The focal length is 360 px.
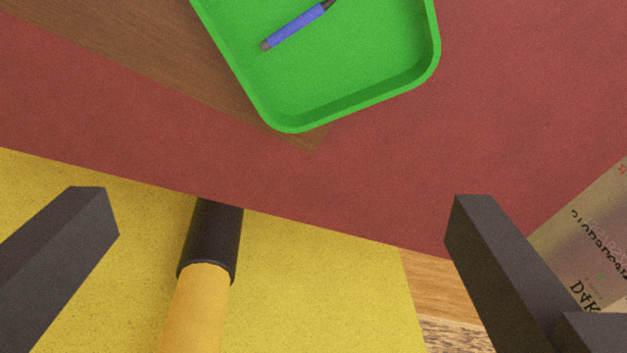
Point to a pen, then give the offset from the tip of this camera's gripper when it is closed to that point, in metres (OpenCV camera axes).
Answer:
(296, 25), offset (-0.005, -0.148, 0.213)

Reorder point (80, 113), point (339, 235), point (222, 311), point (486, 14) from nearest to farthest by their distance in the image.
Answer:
1. point (486, 14)
2. point (80, 113)
3. point (222, 311)
4. point (339, 235)

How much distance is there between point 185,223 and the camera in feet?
2.319

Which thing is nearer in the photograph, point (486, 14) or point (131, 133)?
point (486, 14)

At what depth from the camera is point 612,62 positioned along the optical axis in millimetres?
379

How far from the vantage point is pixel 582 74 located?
38.6 cm

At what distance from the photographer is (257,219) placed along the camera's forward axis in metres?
0.791

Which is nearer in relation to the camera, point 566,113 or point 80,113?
point 80,113

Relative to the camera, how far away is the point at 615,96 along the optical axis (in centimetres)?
40.6

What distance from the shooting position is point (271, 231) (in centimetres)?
78.1

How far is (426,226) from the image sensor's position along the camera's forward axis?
53.6 cm

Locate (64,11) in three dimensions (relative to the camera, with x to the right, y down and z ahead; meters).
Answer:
(-0.223, -0.147, 0.319)

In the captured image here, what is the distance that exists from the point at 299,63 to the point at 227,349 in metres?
0.454

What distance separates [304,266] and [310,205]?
293 millimetres

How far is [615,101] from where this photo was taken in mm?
410

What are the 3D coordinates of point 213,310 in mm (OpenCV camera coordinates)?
(-135, 180, 481)

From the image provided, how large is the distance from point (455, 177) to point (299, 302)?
1.246ft

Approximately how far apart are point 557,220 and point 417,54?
41.6 cm
